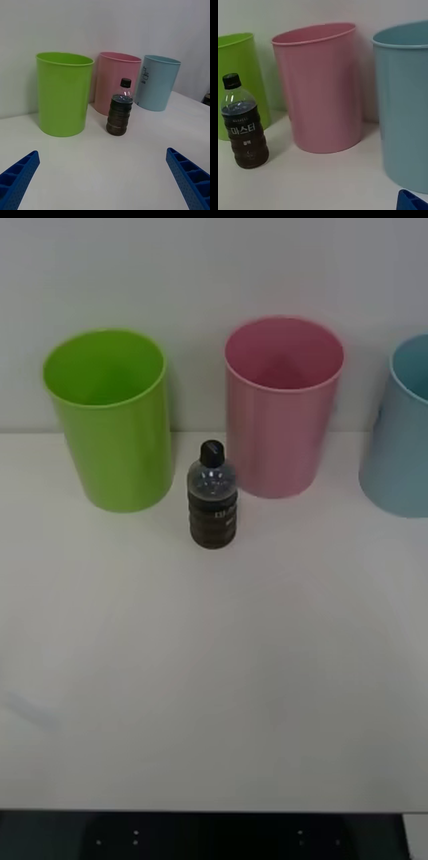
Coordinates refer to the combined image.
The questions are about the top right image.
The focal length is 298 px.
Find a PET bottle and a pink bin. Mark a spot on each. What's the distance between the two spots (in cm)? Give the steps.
PET bottle: pixel (245, 122), depth ≈ 53.5 cm
Pink bin: pixel (317, 87), depth ≈ 51.6 cm
Difference in the image plane ≈ 14.3 cm
Depth difference = 53.5 − 51.6 = 1.9 cm
Distance = √(difference in the image plane² + depth difference²) = √(14.3² + 1.9²) = 14.4 cm
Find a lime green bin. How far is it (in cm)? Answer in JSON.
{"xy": [224, 59], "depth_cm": 61.5}
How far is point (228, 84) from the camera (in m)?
0.522
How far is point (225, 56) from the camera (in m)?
0.614
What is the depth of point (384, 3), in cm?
53.5
